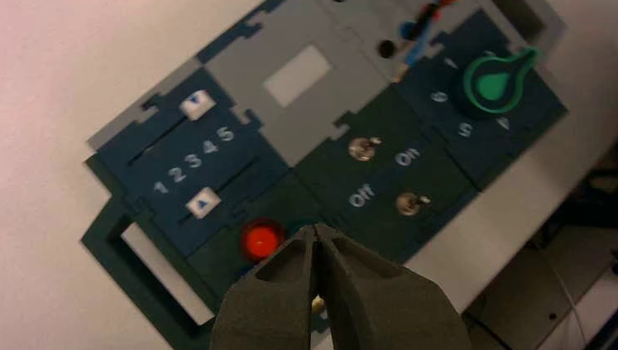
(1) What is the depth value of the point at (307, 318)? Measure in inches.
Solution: 2.8 inches
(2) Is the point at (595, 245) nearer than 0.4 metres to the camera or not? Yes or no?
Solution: no
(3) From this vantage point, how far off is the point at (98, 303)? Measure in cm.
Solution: 32.4 centimetres
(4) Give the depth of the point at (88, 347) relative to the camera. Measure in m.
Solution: 0.321 metres
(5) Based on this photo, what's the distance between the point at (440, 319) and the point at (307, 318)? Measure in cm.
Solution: 2.7 centimetres
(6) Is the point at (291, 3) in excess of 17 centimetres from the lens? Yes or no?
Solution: yes
